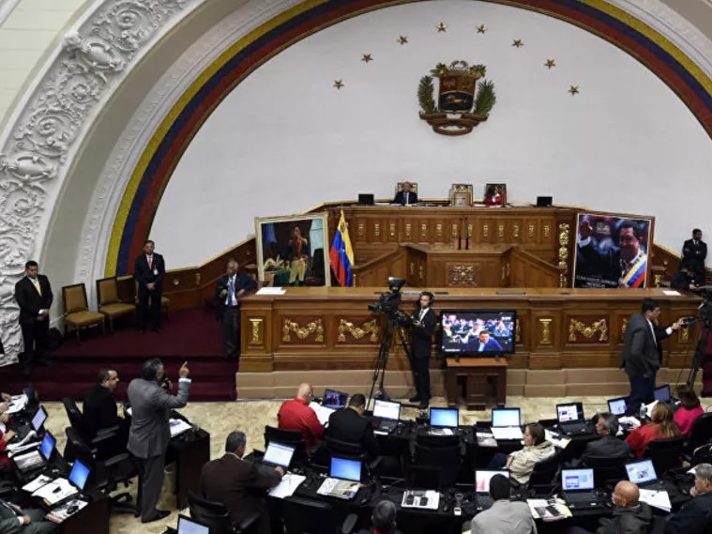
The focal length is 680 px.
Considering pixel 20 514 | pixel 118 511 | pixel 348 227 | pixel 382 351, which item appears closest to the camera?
pixel 20 514

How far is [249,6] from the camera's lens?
11.7 meters

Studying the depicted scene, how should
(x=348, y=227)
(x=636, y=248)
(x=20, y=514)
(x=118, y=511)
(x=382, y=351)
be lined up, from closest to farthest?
(x=20, y=514) → (x=118, y=511) → (x=382, y=351) → (x=636, y=248) → (x=348, y=227)

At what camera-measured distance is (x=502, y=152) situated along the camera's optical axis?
13947 mm

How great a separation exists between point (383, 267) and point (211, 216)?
3.41 meters

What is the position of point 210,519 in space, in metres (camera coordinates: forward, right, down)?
(4.81, -0.97, 1.71)

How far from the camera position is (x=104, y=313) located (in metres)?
10.7

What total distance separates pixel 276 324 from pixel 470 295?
2457 mm

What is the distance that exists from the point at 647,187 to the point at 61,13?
34.4ft

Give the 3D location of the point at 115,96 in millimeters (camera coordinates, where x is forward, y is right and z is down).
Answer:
(10142, -3407, -2459)

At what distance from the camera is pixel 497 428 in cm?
605

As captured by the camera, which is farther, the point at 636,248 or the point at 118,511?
the point at 636,248

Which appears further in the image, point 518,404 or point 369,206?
point 369,206

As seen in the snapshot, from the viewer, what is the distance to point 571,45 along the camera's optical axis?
42.4ft

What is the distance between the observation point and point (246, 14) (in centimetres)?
1173

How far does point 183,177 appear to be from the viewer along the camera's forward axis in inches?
490

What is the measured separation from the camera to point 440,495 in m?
4.99

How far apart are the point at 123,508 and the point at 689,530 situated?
4612mm

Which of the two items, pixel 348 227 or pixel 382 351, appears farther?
pixel 348 227

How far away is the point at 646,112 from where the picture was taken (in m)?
12.7

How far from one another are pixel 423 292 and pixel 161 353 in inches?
152

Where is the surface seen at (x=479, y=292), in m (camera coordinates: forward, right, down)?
(8.69, 1.62, 0.33)

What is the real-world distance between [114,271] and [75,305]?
1123 mm
